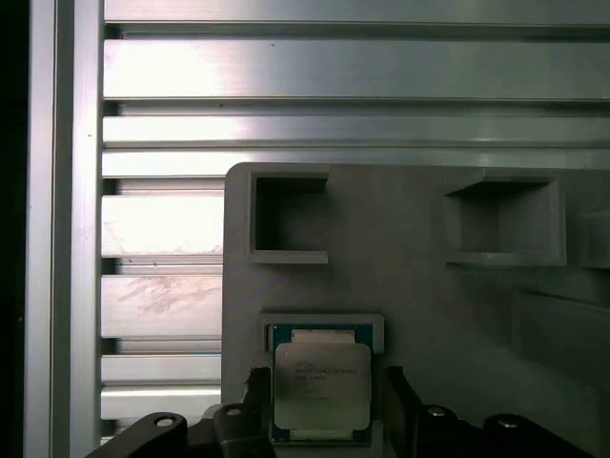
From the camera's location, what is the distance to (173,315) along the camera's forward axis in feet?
0.62

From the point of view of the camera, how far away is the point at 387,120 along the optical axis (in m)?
0.19

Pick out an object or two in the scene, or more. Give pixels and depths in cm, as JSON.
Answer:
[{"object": "grey fixture", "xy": [410, 277], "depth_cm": 18.4}]

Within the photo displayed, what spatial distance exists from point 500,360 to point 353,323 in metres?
0.08

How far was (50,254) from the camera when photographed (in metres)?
0.19

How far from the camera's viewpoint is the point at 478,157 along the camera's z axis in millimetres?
194

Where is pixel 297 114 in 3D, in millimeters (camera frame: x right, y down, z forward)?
(-3, -62, 194)

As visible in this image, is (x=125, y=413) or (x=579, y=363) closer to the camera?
(x=579, y=363)

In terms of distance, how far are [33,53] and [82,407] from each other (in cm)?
18.0

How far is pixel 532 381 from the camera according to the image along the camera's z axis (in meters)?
0.18

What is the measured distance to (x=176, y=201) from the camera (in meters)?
0.19

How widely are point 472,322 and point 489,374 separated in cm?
2.7

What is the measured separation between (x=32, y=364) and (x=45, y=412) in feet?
0.08

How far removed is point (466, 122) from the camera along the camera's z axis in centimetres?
19.4

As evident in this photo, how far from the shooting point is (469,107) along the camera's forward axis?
0.637 ft

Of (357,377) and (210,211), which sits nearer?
(357,377)

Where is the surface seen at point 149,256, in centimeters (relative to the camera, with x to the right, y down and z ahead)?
(-7.8, 1.1, 18.9)
